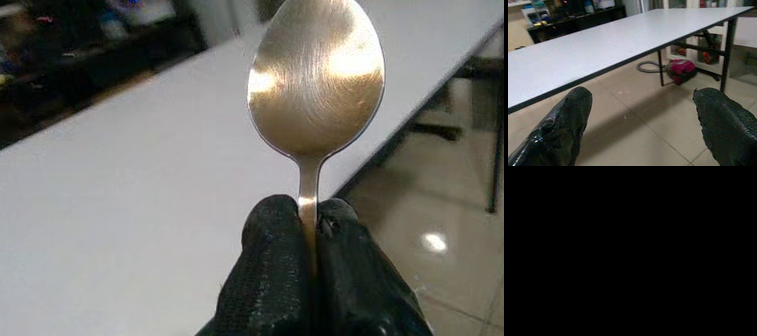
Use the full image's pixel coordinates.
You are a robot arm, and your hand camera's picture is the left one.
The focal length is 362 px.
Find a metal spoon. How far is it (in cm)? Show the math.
Location: (316, 75)
Opposite edges: (247, 99), (355, 141)
Size in pixels = sqrt((355 - 247)^2 + (141 - 99)^2) = 116 px
Physical size ≈ 3.8 cm
Distance from the camera = focal length * physical size / size in pixels = 362 * 3.8 / 116 = 11.9 cm
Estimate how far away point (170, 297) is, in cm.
26.5
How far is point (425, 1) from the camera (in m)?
0.90
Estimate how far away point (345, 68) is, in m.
0.11
